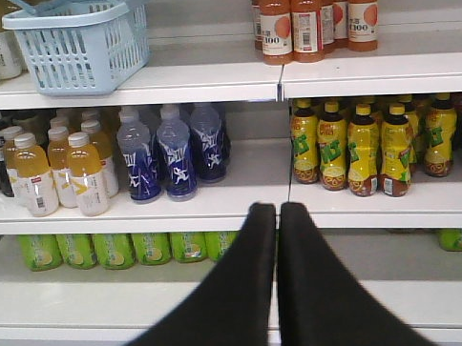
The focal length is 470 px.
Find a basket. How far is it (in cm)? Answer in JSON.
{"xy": [82, 39], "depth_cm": 82.5}
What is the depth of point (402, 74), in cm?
86.7
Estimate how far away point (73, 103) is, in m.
0.910
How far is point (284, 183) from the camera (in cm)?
111.6
